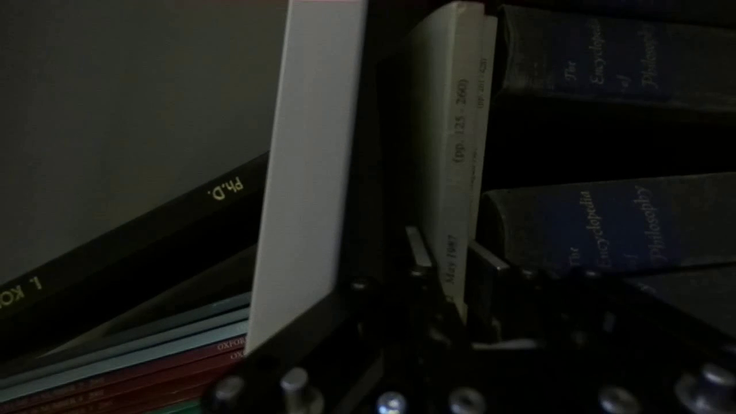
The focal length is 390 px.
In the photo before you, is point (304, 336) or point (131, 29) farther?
point (131, 29)

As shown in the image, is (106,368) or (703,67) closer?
(703,67)

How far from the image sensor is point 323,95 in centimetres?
12.0

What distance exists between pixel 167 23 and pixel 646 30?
43.1 centimetres

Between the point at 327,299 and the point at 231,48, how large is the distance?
1.274ft

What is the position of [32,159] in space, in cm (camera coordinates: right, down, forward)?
(-34.5, -4.9, 41.3)

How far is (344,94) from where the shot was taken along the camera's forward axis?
0.121m

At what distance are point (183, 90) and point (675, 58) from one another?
416 millimetres

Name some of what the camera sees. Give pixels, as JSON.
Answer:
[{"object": "thinner paper book", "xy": [480, 126]}]

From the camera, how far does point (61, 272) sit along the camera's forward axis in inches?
6.99

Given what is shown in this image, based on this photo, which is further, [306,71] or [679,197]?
[679,197]

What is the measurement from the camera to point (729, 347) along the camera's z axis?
0.085 m

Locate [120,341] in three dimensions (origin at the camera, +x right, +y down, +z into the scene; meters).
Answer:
(-0.146, 0.081, 0.237)

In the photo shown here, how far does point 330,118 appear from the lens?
12.0 cm

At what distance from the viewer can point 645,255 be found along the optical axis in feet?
0.620

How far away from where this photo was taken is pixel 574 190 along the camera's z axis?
0.198 meters

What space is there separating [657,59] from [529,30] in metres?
0.069

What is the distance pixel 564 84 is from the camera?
199mm
